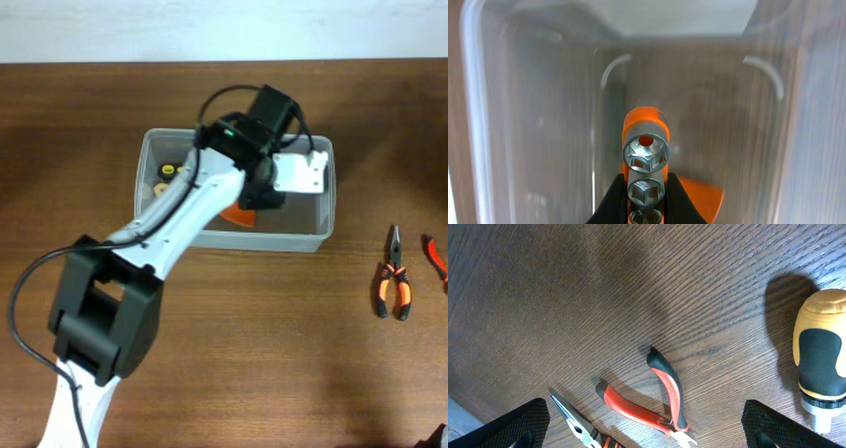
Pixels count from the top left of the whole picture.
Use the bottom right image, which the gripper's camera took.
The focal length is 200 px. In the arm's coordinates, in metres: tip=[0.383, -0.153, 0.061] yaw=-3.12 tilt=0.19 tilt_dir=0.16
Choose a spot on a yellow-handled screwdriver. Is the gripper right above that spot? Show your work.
Yellow-handled screwdriver: at (821, 355)
Spot straight below the gripper: (662, 341)
Offset right in the image ≈ 0.091 m
Offset up in the image ≈ 0.015 m, ignoring height (the point only appears below the landing spot because of the viewpoint)
Image right, in the arm's axes = (cos(yaw), sin(yaw)) = (cos(-3.12), sin(-3.12)) = (-1.000, -0.022)
Image up, in the arm's axes = (-sin(yaw), cos(yaw)) = (0.022, -1.000)
Move = offset right × image right + offset up × image up = 0.091 × (-1.000, -0.022) + 0.015 × (0.022, -1.000) = (-0.091, -0.017) m
Goal = tip + move = (0.383, -0.153) + (-0.091, -0.017) = (0.292, -0.170) m
Distance to move = √((-0.091)² + (-0.017)²) = 0.093 m
Lined up (within 0.02 m)? 0.093 ≥ 0.02, so no
